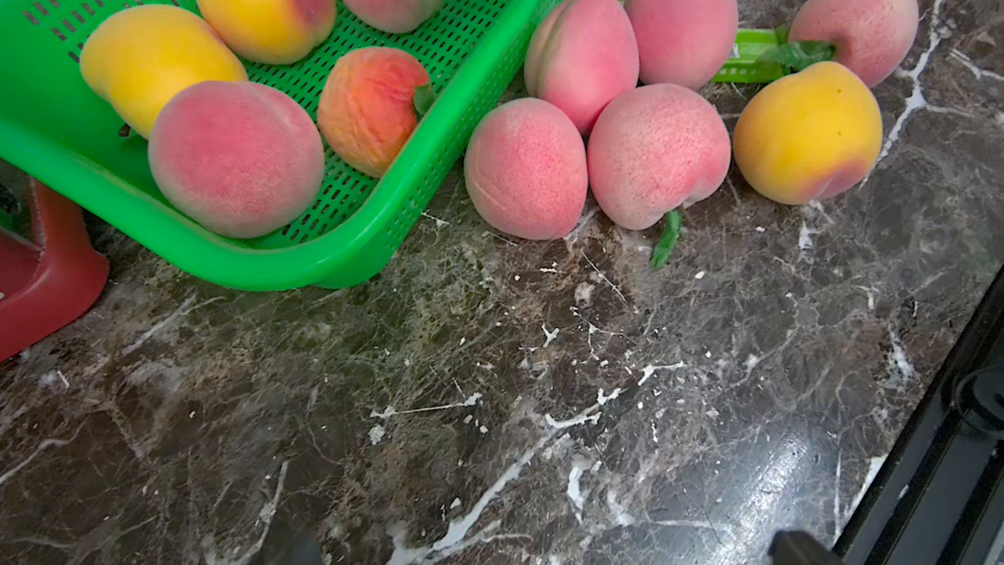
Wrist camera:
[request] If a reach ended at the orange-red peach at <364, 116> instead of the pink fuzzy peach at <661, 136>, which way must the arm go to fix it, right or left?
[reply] Right
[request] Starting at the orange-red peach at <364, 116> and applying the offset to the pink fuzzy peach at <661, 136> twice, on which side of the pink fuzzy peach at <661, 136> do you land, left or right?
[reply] Right
